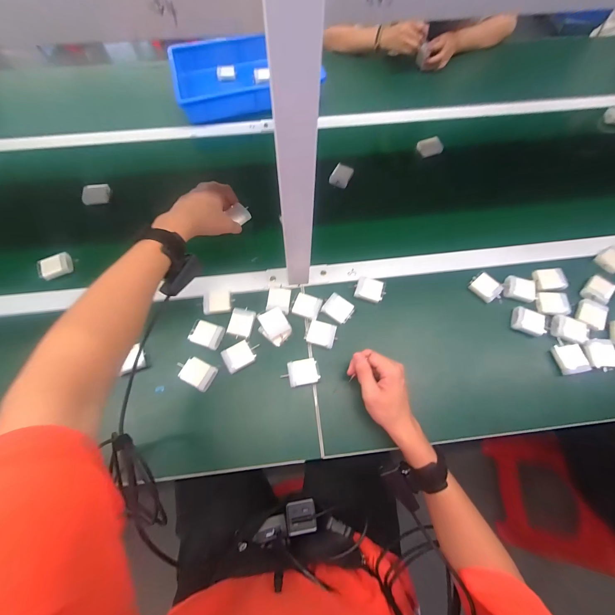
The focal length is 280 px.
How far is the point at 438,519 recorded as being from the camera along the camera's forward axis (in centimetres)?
41.3

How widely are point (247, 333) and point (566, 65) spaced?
1.714 m

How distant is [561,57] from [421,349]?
1.529 m

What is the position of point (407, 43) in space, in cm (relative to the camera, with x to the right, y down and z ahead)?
(26.6, -70.0, 75.2)

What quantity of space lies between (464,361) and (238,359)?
15.30 inches

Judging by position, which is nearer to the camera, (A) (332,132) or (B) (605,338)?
(B) (605,338)

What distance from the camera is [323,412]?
46.8 centimetres

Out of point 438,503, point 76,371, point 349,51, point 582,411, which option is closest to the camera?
point 76,371

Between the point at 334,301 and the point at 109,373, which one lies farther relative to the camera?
the point at 334,301

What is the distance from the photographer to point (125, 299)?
0.335m

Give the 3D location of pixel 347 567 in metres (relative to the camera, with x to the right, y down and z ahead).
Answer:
(0.066, 0.428, 0.467)

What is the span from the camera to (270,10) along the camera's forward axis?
0.185m

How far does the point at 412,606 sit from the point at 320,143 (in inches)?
50.38

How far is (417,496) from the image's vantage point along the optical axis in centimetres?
43.7

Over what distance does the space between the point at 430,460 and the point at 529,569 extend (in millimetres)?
1864

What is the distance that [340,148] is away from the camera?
1060 millimetres

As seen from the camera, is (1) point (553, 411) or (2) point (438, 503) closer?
(2) point (438, 503)

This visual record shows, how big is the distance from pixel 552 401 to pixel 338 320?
380 millimetres

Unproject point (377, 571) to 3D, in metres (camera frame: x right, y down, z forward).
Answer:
(0.117, 0.438, 0.471)

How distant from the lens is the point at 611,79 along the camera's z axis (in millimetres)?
1129

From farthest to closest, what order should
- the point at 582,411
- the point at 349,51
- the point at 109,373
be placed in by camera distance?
the point at 349,51
the point at 582,411
the point at 109,373

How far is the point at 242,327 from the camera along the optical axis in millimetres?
505

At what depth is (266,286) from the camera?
0.549 meters
